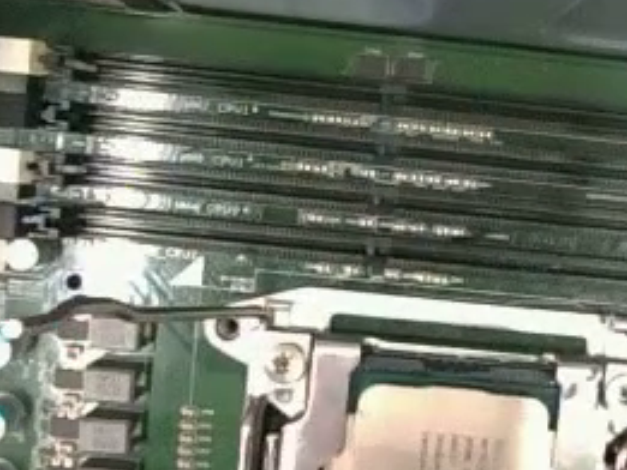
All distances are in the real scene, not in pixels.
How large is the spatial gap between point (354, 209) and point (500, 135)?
0.110 feet

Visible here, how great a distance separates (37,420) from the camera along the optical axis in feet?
0.673

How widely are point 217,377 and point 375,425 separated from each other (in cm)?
3.5

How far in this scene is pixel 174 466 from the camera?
204mm

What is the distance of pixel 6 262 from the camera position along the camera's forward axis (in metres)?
0.201

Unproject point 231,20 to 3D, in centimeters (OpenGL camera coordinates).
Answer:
(-1.6, 4.4, -19.5)

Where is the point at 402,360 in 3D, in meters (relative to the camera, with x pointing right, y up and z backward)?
(0.018, -0.026, -0.194)

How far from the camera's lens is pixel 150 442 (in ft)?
0.669

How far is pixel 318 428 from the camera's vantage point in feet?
0.633

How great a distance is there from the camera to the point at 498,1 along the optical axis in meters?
0.155

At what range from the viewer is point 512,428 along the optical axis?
0.622 feet

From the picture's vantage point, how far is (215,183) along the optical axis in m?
0.197

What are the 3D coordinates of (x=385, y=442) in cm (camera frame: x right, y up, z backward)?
(1.5, -4.2, -19.2)

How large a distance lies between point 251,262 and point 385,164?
34 millimetres

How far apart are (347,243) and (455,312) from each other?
1.04 inches

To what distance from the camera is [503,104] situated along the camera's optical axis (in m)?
0.191

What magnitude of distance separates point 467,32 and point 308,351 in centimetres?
7.2

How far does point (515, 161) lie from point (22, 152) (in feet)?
0.311
